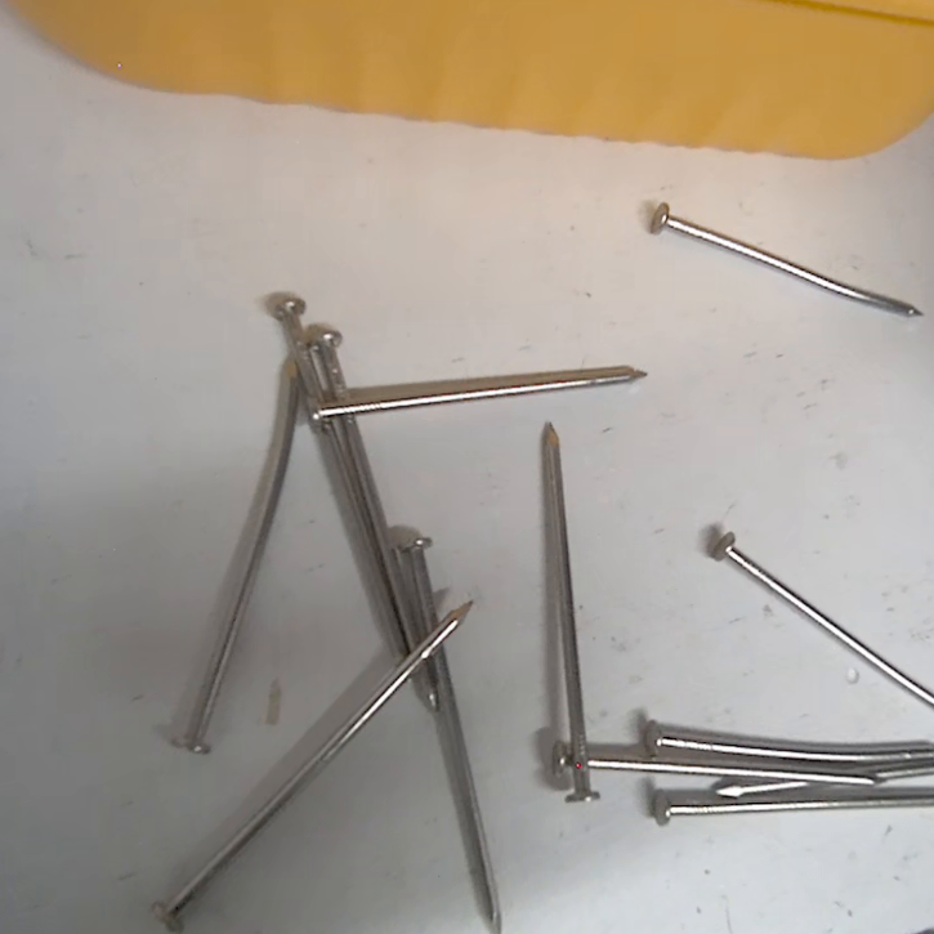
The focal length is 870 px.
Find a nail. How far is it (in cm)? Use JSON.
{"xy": [656, 222], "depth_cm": 20.3}
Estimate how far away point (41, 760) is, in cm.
15.1
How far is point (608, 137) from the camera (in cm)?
19.8
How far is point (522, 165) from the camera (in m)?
0.20
